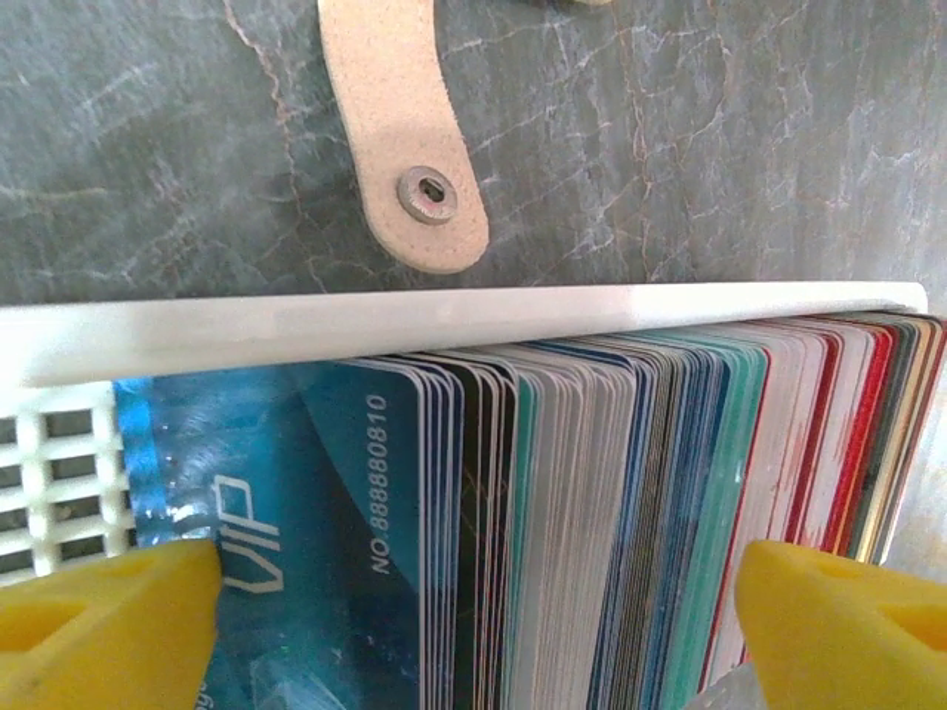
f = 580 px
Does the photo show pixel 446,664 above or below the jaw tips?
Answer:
below
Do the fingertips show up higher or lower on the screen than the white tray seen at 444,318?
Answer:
lower
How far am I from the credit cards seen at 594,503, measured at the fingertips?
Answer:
2.1 cm
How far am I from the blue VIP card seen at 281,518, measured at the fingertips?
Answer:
3.3 cm
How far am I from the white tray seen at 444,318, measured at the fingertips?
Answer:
4.2 cm
